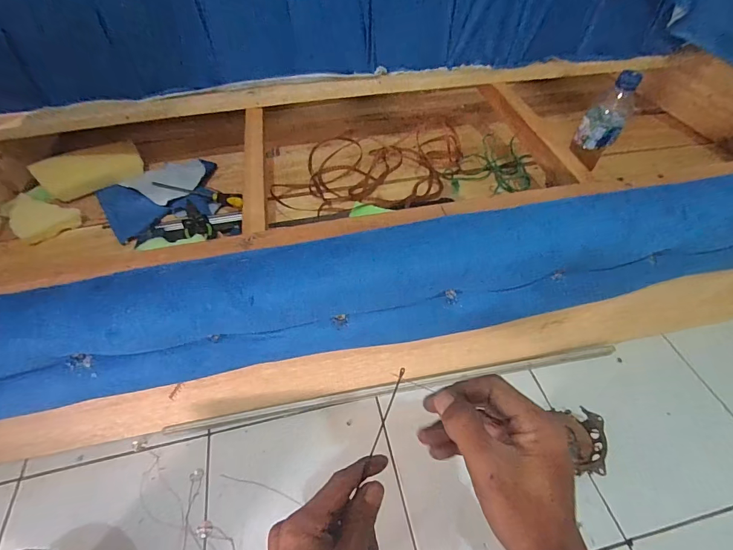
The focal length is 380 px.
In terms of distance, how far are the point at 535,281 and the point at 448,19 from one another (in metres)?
0.533

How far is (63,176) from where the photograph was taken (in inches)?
28.73

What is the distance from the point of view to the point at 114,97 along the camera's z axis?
69.5 centimetres

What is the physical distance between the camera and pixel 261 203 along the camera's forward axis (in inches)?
21.52

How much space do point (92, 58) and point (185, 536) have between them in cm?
78.4

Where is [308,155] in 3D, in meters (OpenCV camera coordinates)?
(-0.130, -0.267, 0.844)

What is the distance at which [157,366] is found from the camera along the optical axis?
445 mm

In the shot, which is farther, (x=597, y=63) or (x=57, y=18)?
(x=597, y=63)

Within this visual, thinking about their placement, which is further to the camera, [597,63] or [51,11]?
[597,63]

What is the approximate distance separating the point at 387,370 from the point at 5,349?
495mm

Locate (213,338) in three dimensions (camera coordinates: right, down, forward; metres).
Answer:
(-0.182, 0.076, 0.450)

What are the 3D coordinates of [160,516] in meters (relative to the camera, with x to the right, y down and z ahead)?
(-0.310, 0.364, 0.569)

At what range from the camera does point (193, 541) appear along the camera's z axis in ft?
1.796

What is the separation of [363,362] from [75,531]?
1.592ft

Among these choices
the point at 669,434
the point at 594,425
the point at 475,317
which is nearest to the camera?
the point at 475,317

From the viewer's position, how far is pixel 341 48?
714 mm

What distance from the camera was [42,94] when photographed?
0.663 meters

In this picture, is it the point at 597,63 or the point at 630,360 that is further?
the point at 597,63

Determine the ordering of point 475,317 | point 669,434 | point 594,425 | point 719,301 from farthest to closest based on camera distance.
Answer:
1. point 719,301
2. point 669,434
3. point 594,425
4. point 475,317

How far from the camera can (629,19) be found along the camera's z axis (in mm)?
760

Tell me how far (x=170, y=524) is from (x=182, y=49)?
2.538ft

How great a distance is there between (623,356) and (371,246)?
1.886 feet

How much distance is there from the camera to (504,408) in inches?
10.24
